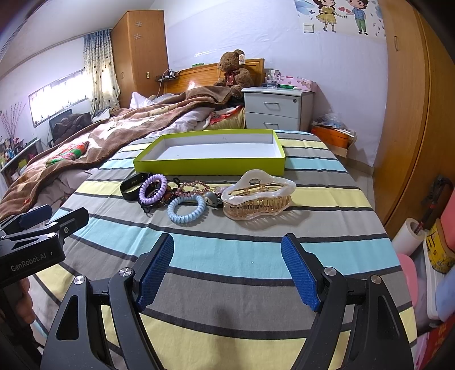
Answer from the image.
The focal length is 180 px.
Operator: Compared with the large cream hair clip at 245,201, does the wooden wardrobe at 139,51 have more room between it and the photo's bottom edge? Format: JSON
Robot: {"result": "yes"}
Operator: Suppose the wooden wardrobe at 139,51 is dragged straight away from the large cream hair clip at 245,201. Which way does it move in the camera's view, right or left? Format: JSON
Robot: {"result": "left"}
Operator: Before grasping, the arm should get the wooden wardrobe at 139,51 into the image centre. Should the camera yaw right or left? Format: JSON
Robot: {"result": "left"}
